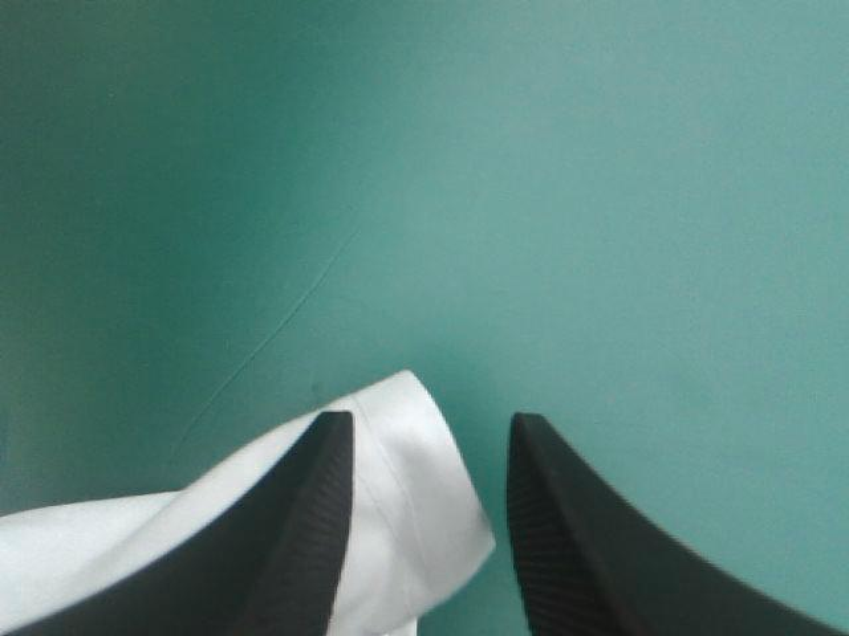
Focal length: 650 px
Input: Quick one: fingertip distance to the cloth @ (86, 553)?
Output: approx. 11.0 centimetres
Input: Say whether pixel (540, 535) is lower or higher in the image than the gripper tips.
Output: lower
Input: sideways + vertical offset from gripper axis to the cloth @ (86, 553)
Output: left 9.0 centimetres; down 5.4 centimetres
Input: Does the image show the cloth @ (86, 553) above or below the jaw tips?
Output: below
